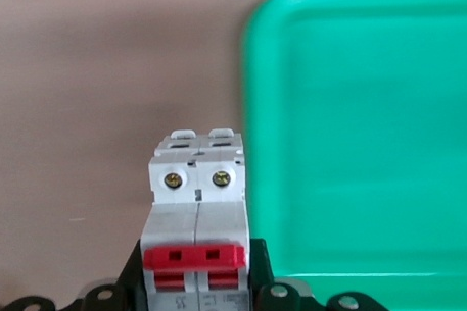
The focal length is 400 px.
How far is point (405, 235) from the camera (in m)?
0.325
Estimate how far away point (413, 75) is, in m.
0.282
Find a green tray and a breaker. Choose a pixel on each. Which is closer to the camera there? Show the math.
Green tray: at (399, 97), depth ≈ 28.8 cm
Breaker: at (196, 232), depth ≈ 13.6 cm
Compare the depths: 13.6 < 28.8
Closer: breaker
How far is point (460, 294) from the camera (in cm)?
32.2
